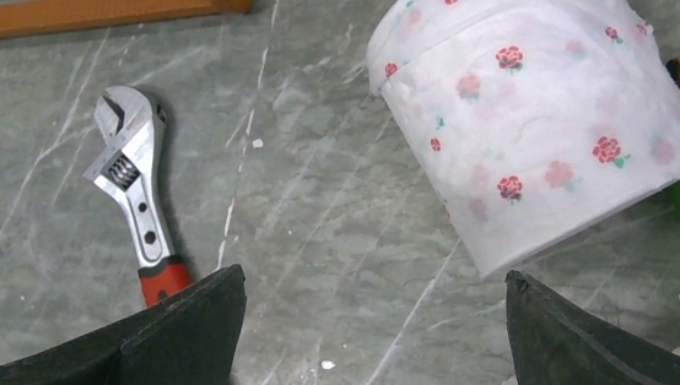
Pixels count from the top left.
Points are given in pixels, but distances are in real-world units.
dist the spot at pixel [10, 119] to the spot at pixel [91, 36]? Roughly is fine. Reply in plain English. Roughly 4 inches in a straight line.
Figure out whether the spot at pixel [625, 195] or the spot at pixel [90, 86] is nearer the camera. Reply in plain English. I'd say the spot at pixel [625, 195].
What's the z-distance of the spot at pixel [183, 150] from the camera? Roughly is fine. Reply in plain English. I'd estimate 14 inches.
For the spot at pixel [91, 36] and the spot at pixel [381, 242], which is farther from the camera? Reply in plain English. The spot at pixel [91, 36] sits farther back.
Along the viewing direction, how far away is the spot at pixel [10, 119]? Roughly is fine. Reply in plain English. About 17 inches from the camera.
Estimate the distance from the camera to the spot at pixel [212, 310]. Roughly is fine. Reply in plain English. 5 inches.
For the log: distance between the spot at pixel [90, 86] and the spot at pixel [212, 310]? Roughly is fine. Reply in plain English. Looks like 13 inches.
